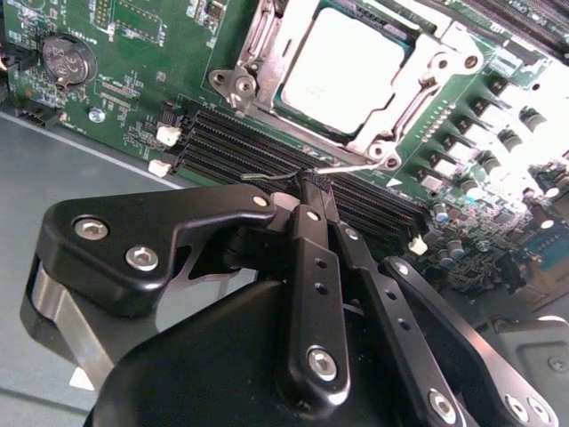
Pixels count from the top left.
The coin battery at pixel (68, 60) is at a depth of 15.8 centimeters.
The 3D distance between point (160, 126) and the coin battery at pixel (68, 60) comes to 4.9 centimeters.
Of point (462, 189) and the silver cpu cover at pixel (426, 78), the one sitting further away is point (462, 189).
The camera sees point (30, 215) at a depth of 14.8 centimeters.
